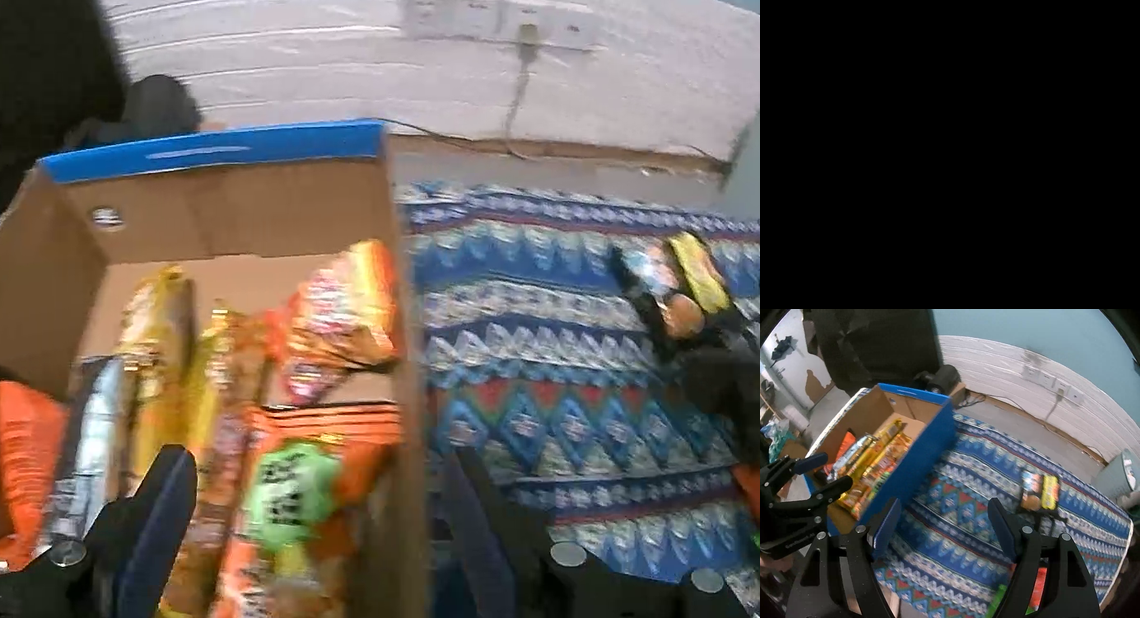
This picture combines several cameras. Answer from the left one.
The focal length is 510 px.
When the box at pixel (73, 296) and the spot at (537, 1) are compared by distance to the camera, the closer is the box at pixel (73, 296).
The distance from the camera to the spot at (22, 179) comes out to 54.7 centimeters.
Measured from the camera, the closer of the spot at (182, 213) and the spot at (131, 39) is the spot at (182, 213).
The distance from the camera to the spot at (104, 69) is 70.2 centimeters.
